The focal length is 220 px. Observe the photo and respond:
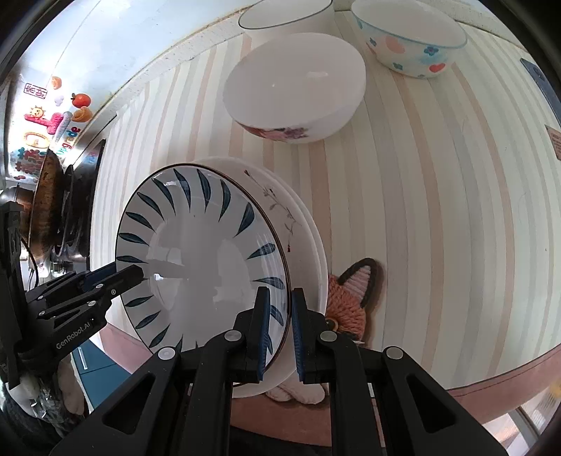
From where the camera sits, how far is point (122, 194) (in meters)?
0.278

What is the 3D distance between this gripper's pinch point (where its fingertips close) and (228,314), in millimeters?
55

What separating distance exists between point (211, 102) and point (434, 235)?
279 millimetres

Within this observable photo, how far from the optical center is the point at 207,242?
164 mm

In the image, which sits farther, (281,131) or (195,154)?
(195,154)

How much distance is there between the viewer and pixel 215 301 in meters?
0.164

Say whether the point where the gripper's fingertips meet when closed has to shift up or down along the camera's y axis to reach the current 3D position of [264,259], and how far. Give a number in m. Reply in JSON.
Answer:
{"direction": "up", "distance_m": 0.023}

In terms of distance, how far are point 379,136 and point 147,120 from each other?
0.352 metres

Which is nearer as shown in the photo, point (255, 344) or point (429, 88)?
point (255, 344)

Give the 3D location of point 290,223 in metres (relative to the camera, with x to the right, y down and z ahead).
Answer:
(0.005, -0.008, 0.115)

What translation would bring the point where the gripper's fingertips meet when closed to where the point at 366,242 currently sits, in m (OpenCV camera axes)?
(0.065, -0.034, 0.029)

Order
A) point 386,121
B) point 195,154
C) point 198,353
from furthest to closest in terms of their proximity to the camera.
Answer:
point 195,154, point 386,121, point 198,353

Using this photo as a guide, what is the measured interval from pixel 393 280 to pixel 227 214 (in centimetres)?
13.5

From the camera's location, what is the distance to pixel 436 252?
5.46 inches

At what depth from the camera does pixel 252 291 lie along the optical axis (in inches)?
5.99

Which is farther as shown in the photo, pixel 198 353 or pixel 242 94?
pixel 242 94

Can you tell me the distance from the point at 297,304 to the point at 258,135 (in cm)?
11.3

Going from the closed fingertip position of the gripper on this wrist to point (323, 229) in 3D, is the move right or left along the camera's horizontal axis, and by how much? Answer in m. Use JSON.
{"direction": "right", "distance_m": 0.032}

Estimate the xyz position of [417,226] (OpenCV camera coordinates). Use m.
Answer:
(0.106, -0.010, 0.145)

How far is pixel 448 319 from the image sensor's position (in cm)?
13.0

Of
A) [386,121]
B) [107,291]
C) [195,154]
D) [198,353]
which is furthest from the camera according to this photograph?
[195,154]

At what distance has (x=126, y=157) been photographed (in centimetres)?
28.7

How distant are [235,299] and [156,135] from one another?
266 mm

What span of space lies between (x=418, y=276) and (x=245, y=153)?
19.0 centimetres

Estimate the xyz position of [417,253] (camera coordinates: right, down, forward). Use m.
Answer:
(0.106, 0.011, 0.144)

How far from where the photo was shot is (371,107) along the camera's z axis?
0.524 feet

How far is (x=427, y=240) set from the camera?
142 millimetres
